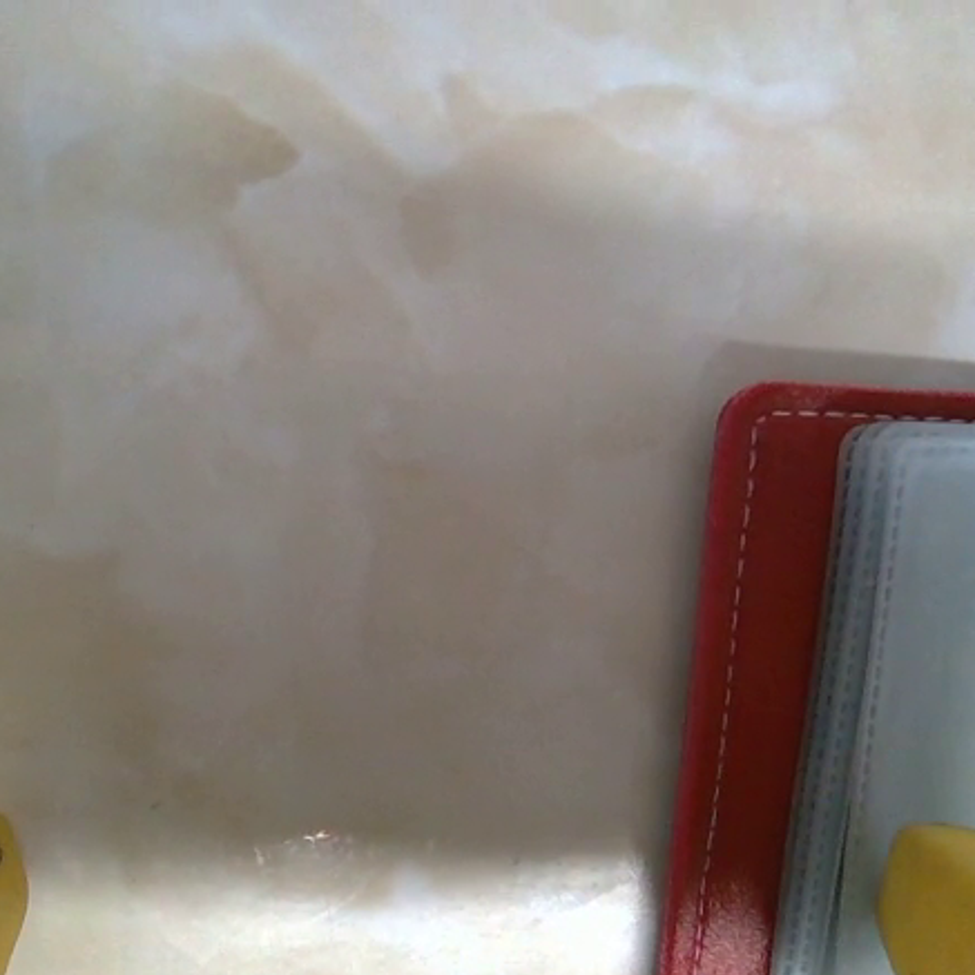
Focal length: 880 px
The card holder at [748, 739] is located 1.4 in from the end effector's fingertips.
